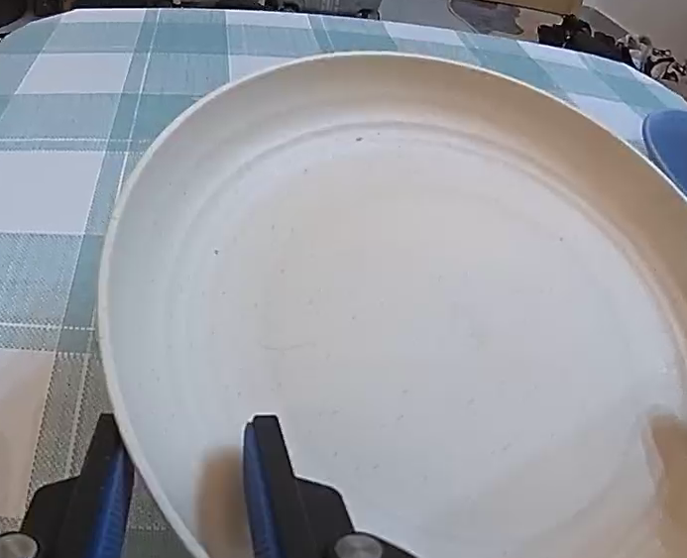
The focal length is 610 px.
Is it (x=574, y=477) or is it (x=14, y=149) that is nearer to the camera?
(x=574, y=477)

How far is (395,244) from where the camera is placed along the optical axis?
0.21m

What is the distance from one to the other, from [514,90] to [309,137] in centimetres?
9.3

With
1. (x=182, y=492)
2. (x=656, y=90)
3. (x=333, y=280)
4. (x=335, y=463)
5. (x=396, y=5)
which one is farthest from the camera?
(x=396, y=5)

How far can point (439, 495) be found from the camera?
0.530 feet

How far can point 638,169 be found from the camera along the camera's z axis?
9.25 inches

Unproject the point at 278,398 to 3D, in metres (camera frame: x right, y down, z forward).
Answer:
(-0.017, 0.033, 0.165)

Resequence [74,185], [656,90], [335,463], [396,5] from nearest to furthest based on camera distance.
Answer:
[335,463], [74,185], [656,90], [396,5]

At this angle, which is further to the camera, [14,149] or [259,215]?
[14,149]

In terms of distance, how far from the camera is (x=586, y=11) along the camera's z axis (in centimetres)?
282.1

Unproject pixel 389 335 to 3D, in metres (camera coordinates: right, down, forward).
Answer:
(0.014, 0.017, 0.190)

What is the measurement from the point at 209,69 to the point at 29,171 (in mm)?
206

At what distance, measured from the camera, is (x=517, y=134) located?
24.6 centimetres

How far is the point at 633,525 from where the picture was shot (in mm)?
169

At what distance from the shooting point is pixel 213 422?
0.15 metres

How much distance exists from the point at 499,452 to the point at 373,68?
0.480 ft

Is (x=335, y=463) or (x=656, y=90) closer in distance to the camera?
(x=335, y=463)

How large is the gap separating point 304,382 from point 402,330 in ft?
0.13

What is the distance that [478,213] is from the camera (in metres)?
0.23

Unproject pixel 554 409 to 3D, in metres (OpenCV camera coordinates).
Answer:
(0.071, 0.042, 0.189)

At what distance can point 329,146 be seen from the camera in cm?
22.2

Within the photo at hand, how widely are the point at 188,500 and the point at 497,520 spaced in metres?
0.09

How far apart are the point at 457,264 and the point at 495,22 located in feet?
8.88
